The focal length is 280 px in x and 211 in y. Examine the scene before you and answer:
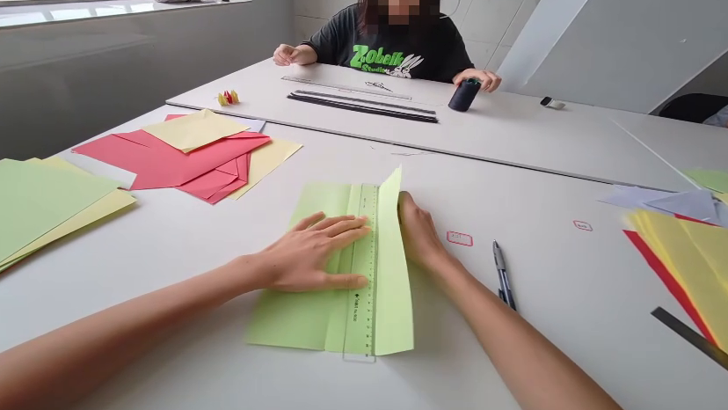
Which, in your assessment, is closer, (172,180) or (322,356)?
(322,356)

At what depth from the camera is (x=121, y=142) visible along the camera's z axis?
481 mm

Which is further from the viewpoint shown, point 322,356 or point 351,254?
point 351,254

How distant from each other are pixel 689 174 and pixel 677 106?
3.486 feet

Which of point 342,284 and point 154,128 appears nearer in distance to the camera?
point 342,284

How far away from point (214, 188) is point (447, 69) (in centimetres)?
90.1

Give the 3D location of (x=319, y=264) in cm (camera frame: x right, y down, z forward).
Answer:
(-5.1, 8.8, 32.9)

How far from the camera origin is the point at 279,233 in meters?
0.405

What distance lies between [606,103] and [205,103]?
133.5 cm

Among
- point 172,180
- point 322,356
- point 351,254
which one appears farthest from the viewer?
point 172,180

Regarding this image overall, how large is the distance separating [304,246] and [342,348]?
134 mm

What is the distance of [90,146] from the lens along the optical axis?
46.4cm

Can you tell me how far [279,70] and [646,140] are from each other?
3.796ft

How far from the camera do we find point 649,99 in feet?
3.046

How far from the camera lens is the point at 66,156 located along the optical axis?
0.435m

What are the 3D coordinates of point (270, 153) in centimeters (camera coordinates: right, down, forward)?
(-18.0, -13.1, 51.4)

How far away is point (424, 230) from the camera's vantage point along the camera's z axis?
0.356 metres

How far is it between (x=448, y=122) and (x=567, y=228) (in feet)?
1.346

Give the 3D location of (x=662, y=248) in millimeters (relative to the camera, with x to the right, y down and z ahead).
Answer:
(485, 91, 486)

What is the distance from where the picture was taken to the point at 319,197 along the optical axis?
453 mm

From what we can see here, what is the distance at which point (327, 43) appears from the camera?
0.896m

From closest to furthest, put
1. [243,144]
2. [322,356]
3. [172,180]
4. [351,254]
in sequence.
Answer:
[322,356] → [351,254] → [172,180] → [243,144]

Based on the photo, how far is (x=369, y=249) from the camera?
0.392 metres
